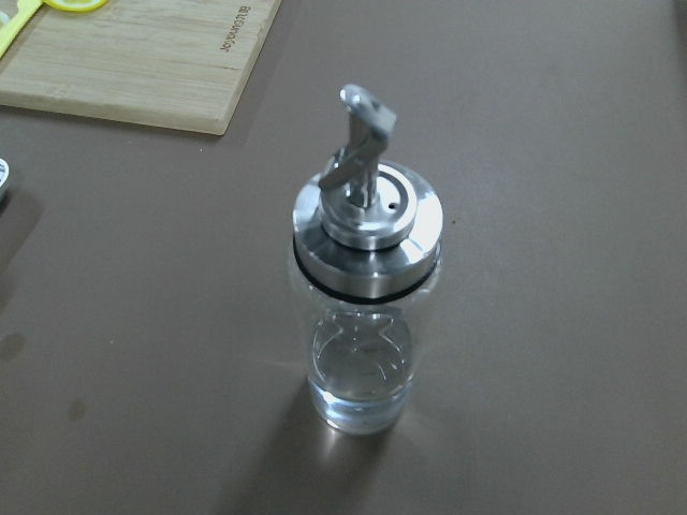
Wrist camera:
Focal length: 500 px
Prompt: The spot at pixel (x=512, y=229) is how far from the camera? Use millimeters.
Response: 364 mm

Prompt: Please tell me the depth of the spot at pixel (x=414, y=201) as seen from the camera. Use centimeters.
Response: 16.4 cm

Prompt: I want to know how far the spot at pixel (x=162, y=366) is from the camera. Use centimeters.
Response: 30.8 cm

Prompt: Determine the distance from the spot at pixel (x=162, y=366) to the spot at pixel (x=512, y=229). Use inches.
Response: 10.1 in

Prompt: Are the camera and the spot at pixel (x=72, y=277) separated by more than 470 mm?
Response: no

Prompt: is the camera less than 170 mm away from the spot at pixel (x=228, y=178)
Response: no

